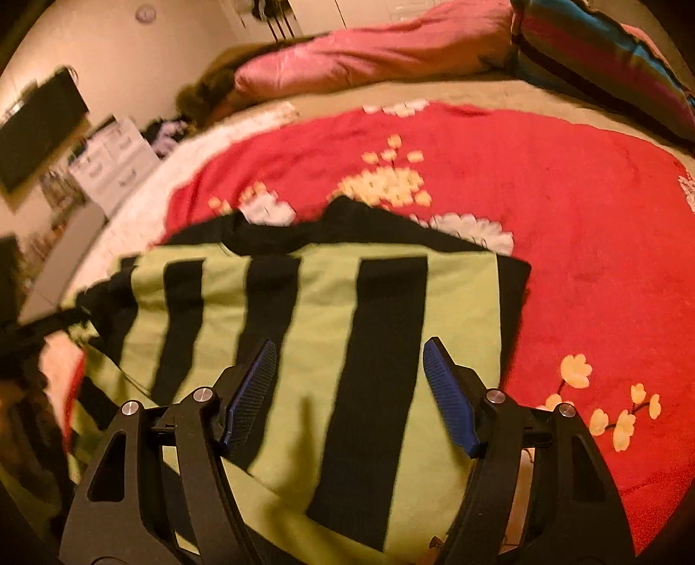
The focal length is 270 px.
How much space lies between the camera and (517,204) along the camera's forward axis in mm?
186

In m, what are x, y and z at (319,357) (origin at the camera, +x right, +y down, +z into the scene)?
(-0.017, 0.049, 0.158)

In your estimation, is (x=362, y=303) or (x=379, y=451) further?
(x=362, y=303)

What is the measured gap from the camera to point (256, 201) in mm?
304

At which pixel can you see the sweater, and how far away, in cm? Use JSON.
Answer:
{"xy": [304, 313], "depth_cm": 18.1}

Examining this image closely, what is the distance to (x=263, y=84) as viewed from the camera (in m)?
0.676

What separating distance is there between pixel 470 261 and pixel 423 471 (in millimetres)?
121

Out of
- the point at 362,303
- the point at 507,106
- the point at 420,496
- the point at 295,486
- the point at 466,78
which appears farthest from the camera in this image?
the point at 466,78

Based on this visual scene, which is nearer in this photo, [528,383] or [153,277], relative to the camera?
[528,383]

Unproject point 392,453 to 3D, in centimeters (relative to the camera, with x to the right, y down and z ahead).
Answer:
(2.2, 8.5, 10.9)

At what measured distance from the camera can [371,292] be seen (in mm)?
167

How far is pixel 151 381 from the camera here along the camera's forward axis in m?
0.179

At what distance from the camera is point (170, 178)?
22.46 inches

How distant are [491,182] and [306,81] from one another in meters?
0.639

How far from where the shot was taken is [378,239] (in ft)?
0.626

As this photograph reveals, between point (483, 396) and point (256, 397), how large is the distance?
3.15 inches

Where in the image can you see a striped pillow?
(608, 56)

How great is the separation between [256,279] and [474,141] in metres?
0.270

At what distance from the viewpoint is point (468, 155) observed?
238mm
